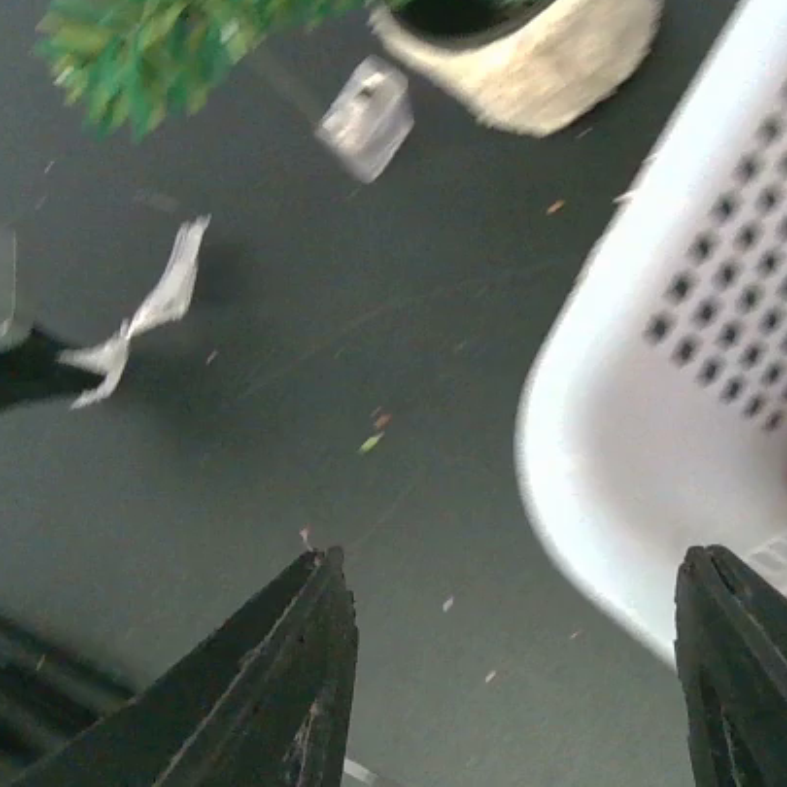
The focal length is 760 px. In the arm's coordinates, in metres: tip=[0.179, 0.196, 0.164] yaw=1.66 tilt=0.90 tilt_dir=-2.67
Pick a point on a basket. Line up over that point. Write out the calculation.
Basket: pixel (776, 243)
Going straight down, the gripper lands at: (639, 593)
Offset right in the picture ≈ 0.029 m
Offset up in the picture ≈ 0.083 m
Picture right, in the arm's axes = (cos(yaw), sin(yaw)) = (cos(1.66), sin(1.66)) = (-0.089, 0.996)
Picture up, in the arm's axes = (-sin(yaw), cos(yaw)) = (-0.996, -0.089)
Move = offset right × picture right + offset up × picture up = 0.029 × (-0.089, 0.996) + 0.083 × (-0.996, -0.089) = (-0.085, 0.021) m
Target = tip + move = (0.179, 0.196) + (-0.085, 0.021) = (0.094, 0.217) m
Distance to move = √((-0.085)² + 0.021²) = 0.088 m
Lined up before moving (within 0.02 m)? 0.088 ≥ 0.02, so no
